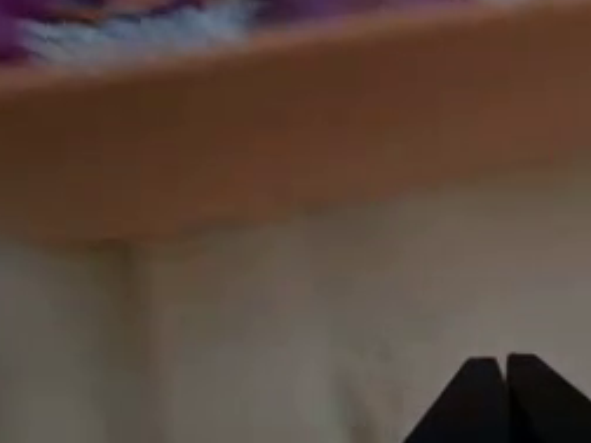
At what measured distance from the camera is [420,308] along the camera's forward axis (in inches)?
7.91

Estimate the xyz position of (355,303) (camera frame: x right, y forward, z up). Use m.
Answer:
(0.016, 0.201, -0.022)

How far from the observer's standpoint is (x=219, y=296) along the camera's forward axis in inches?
7.85

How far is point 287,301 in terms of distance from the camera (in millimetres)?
200

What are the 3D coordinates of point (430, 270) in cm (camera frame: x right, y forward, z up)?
(3.7, 20.4, -1.3)

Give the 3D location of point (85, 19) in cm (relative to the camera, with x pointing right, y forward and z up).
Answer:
(-4.5, 17.9, 4.4)

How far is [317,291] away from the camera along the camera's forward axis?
20.1 centimetres

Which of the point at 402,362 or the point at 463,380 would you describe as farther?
the point at 402,362

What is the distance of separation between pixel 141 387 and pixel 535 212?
11.5cm

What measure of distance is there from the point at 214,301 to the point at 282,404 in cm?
3.1

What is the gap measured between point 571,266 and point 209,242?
0.099 meters

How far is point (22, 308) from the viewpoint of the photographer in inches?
7.73

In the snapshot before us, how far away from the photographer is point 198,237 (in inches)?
8.01

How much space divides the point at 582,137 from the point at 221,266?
0.327 ft

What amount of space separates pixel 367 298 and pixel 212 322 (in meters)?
0.040

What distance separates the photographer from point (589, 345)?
200 millimetres

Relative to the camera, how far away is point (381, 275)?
20.3 cm

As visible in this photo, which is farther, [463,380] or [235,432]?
[235,432]

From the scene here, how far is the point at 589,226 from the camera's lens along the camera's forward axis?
8.28 inches

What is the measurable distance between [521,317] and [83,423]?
0.114 metres
